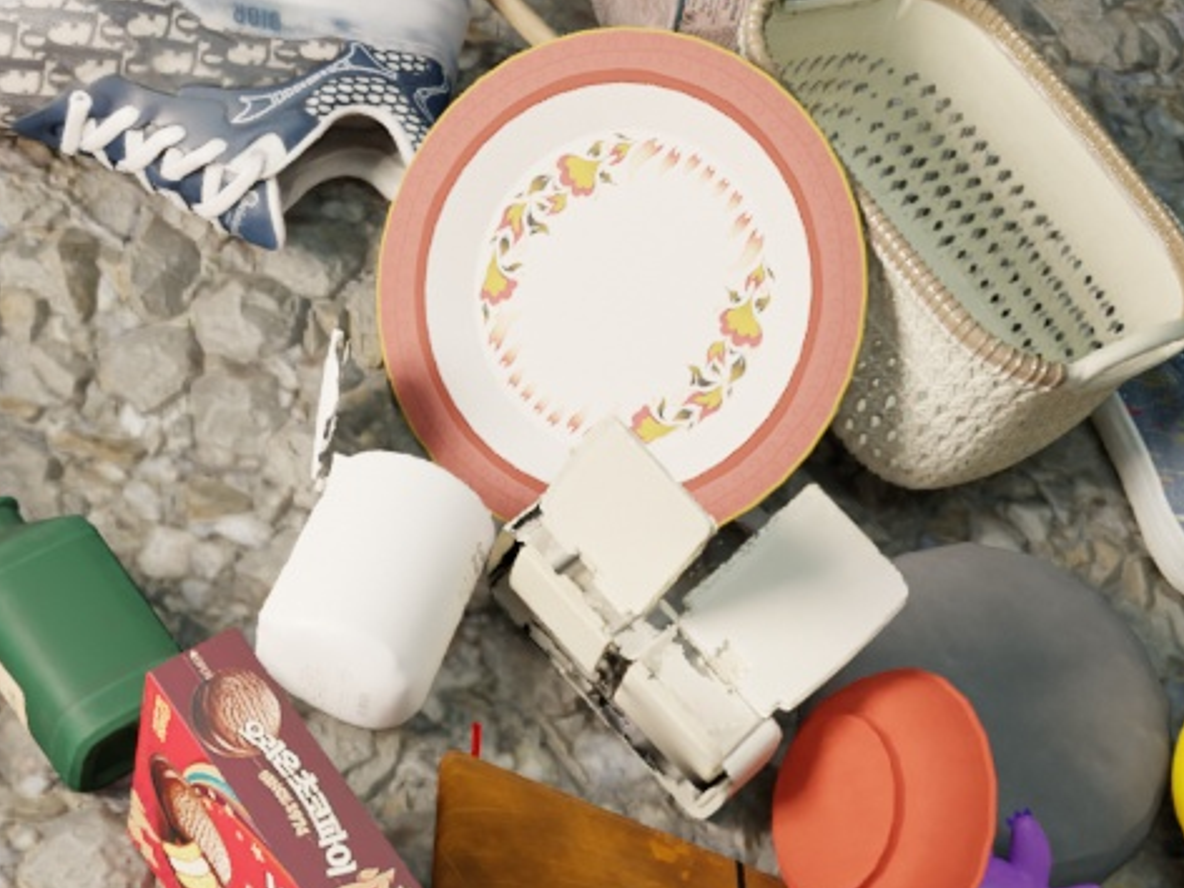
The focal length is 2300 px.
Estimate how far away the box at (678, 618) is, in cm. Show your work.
Endpoints: (575, 445), (820, 690)
Physical size ≈ 14.2 cm
Apparent size = √((820 - 575)² + (690 - 445)²) = 346 px
Distance = focal length · physical size / apparent size = 2300 · 14.2 / 346 = 94.4 cm
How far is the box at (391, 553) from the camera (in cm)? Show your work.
Endpoints: (341, 335), (258, 659)
Physical size ≈ 14.2 cm
Apparent size = √((341 - 258)² + (659 - 335)²) = 334 px
Distance = focal length · physical size / apparent size = 2300 · 14.2 / 334 = 97.8 cm
